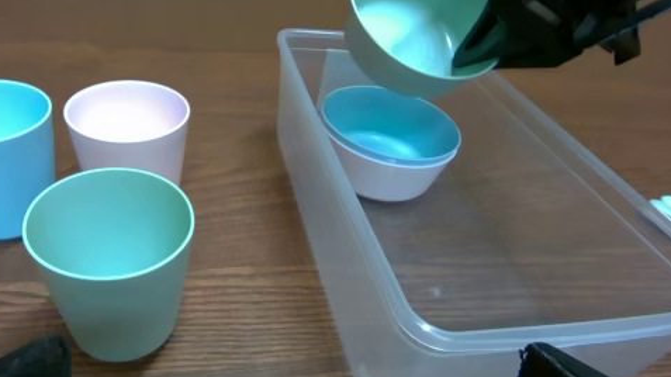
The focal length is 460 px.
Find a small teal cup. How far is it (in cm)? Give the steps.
Pixel: (107, 235)
Endpoints: (82, 173), (165, 340)
Span in pixels = sqrt((165 - 82)^2 + (340 - 173)^2) = 186 px
Real span ≈ 10.0 cm
Distance = focal length * real span / span in pixels = 460 * 10.0 / 186 = 24.7 cm
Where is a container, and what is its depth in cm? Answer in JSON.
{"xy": [529, 256], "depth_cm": 35.1}
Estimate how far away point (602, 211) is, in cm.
28.8
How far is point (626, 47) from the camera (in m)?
0.271
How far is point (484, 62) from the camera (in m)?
0.324
